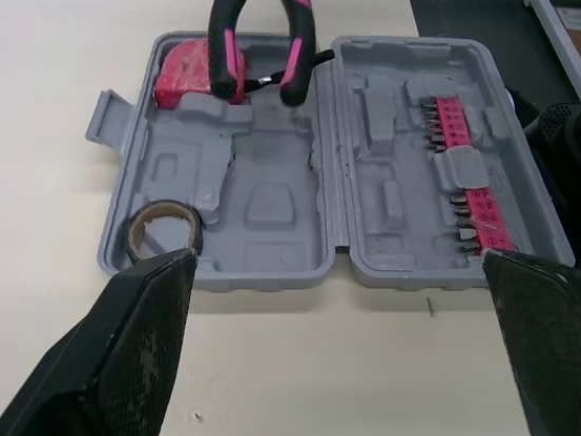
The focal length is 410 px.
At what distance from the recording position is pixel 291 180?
0.26 metres

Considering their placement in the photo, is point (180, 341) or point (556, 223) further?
point (556, 223)

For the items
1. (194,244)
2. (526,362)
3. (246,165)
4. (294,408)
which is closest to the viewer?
(526,362)

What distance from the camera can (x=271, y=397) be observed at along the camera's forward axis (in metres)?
0.19

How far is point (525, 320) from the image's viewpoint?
0.265ft

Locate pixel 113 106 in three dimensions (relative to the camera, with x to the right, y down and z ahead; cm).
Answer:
(-10.6, -6.7, 25.2)

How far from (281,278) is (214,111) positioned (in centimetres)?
12.7

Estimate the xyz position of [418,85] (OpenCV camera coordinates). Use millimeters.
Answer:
(91, -93, 288)

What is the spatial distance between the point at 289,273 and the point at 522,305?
130 millimetres

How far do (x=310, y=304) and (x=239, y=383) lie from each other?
0.05 meters

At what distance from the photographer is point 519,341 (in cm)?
8.3

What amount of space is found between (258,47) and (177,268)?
26.1 cm

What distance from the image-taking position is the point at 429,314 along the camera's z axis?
0.21 m

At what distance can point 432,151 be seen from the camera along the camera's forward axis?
0.26m

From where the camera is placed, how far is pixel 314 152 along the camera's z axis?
9.87 inches

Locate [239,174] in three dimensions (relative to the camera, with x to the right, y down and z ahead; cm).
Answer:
(-3.2, -2.7, 25.8)

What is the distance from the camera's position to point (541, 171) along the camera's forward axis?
0.898 feet

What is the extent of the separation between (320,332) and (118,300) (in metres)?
0.15

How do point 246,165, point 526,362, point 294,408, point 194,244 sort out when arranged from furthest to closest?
point 246,165 → point 194,244 → point 294,408 → point 526,362

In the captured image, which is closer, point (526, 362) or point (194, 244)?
point (526, 362)

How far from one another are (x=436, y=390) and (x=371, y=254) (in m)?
0.07

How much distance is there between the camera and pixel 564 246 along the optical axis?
0.693ft
